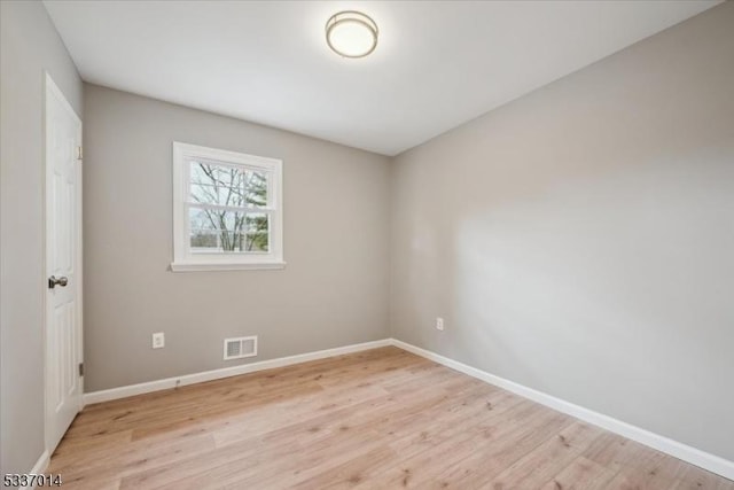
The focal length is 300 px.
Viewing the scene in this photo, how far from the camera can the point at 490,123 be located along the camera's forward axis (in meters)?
2.84

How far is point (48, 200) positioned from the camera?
1692mm

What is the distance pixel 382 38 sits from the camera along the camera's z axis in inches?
75.7

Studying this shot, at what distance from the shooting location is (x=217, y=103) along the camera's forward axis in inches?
106

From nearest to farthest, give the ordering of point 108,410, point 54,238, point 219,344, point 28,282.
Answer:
point 28,282 < point 54,238 < point 108,410 < point 219,344

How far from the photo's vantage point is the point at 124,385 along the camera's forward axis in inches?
96.8

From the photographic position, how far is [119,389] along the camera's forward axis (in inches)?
96.0

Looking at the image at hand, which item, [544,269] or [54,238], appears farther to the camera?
[544,269]

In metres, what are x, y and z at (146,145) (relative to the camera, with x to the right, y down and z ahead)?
(-1.87, -0.85, 2.57)

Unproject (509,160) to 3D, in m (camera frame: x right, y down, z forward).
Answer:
(1.26, -0.75, 2.68)

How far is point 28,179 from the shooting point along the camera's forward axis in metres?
1.48

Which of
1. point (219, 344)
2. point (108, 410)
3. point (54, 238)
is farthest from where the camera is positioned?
point (219, 344)

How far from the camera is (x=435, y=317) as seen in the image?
3.39 meters

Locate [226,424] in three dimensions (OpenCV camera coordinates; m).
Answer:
(-0.97, 1.24, 2.10)

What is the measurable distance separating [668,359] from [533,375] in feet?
2.84

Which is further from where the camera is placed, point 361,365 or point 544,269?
point 361,365

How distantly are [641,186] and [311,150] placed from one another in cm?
289

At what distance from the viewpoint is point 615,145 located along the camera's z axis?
80.3 inches

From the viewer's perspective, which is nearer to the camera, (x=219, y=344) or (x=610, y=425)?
(x=610, y=425)

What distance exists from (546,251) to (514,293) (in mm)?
444

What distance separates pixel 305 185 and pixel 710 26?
315 centimetres

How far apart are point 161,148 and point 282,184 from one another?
109cm

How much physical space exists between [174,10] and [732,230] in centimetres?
326
